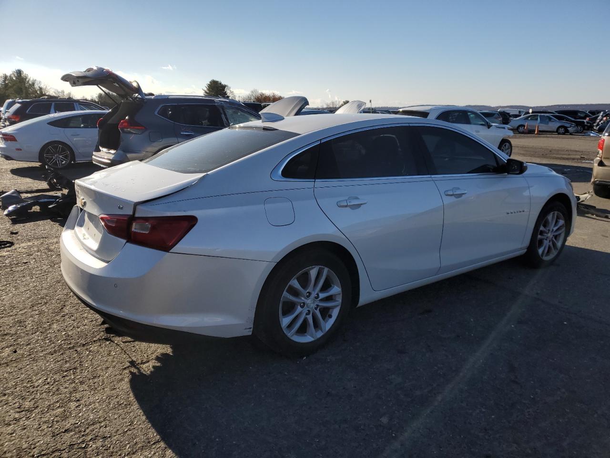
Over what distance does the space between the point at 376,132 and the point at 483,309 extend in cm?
178

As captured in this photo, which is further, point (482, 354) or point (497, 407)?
point (482, 354)

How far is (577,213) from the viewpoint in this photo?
7.79 meters

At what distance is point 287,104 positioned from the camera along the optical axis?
4918mm

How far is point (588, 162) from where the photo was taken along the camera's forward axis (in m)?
15.9

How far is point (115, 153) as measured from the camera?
7.62m

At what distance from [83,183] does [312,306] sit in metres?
1.79

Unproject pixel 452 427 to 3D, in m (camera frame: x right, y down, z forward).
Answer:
(0.79, 1.07, 2.48)

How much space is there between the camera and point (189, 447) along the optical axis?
2316mm

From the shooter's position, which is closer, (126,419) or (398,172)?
(126,419)

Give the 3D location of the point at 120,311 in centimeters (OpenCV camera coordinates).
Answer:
(-105, 47, 261)

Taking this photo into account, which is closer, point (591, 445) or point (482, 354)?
point (591, 445)

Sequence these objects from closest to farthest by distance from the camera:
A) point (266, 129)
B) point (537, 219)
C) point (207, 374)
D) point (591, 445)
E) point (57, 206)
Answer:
point (591, 445)
point (207, 374)
point (266, 129)
point (537, 219)
point (57, 206)

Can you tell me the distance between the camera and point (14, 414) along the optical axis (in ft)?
8.32

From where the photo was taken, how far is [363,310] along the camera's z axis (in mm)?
3973

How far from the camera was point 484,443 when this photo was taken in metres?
2.37

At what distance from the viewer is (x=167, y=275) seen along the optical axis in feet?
8.36

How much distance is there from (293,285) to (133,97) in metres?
5.98

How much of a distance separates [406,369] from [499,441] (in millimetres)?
753

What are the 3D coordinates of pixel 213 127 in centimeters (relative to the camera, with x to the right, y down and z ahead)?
(-169, -187, 852)

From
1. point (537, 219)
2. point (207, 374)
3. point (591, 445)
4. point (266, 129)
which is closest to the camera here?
point (591, 445)

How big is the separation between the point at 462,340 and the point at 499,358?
0.31m

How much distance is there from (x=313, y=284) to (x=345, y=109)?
8.32 feet
